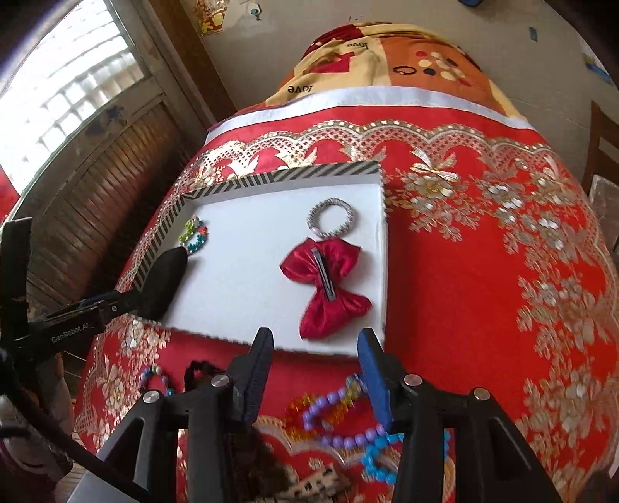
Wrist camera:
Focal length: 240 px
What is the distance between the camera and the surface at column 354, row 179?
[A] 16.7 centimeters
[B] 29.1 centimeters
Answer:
B
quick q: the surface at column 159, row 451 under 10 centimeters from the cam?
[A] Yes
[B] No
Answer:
A
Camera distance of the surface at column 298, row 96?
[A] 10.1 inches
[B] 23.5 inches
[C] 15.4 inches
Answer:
C
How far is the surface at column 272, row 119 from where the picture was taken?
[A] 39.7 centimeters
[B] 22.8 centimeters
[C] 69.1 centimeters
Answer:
A
